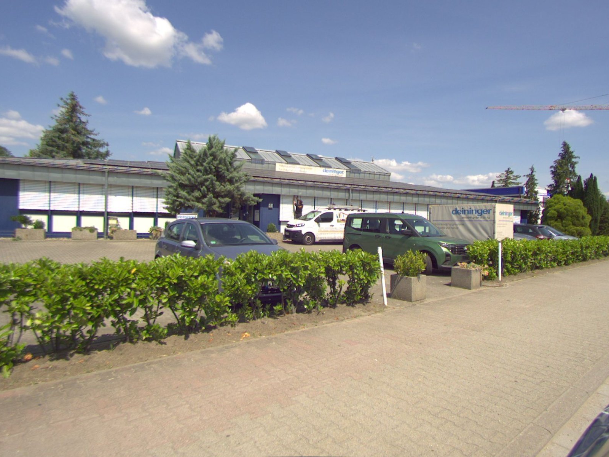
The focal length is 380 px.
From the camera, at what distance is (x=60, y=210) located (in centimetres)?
1769

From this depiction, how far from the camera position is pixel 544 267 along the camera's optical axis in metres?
12.0

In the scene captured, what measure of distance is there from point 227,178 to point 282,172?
444 inches

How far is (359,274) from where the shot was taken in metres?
6.12

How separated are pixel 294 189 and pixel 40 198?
12.4 meters

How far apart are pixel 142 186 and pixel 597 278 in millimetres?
18626

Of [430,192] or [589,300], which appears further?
[430,192]

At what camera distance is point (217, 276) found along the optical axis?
15.9ft

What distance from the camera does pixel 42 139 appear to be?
3664 cm

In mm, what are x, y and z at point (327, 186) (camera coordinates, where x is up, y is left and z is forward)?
(2441, -1421, 22923)

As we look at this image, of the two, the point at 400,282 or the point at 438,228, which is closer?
the point at 400,282

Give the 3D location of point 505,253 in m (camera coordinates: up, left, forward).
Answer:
(-0.68, -5.64, 10.52)

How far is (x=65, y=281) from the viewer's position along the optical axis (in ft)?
11.7

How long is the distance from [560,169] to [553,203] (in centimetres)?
492

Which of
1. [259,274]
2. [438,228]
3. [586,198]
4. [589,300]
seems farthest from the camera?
[586,198]

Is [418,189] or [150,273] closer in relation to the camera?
[150,273]

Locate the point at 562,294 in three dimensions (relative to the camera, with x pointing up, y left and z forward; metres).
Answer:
(-1.31, -5.35, 7.75)

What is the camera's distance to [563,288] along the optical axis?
847cm

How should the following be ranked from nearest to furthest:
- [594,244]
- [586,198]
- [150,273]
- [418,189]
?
[150,273] < [594,244] < [418,189] < [586,198]

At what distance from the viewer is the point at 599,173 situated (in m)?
29.3

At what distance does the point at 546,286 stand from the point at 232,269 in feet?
24.5

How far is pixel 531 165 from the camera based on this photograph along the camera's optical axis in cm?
3495

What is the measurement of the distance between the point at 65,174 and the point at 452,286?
673 inches
